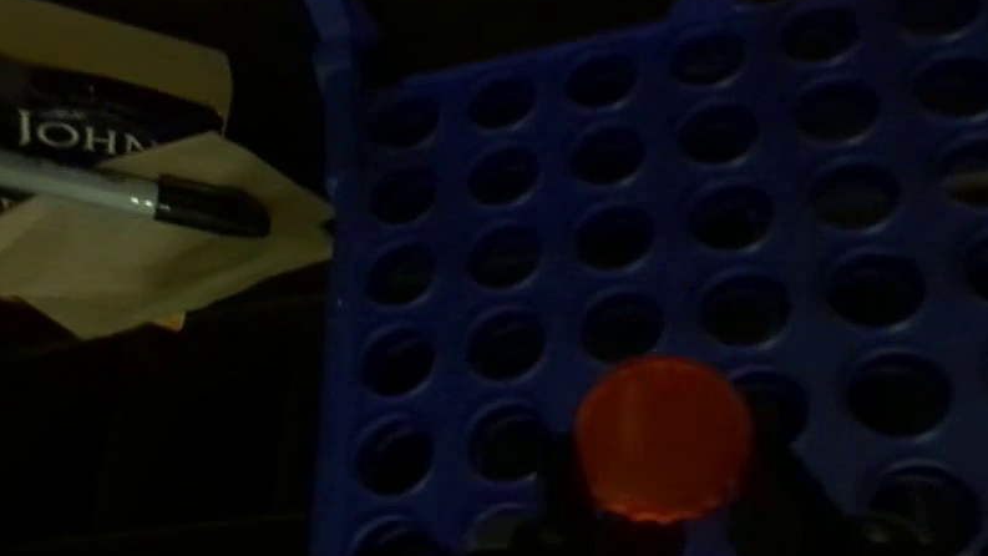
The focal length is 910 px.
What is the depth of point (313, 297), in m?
0.538
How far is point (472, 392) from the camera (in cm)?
26.6
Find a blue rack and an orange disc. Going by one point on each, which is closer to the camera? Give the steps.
Blue rack: pixel (881, 192), depth ≈ 26.1 cm
Orange disc: pixel (660, 417), depth ≈ 15.9 cm
Comparison: 15.9 < 26.1
Answer: orange disc
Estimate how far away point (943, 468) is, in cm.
21.9
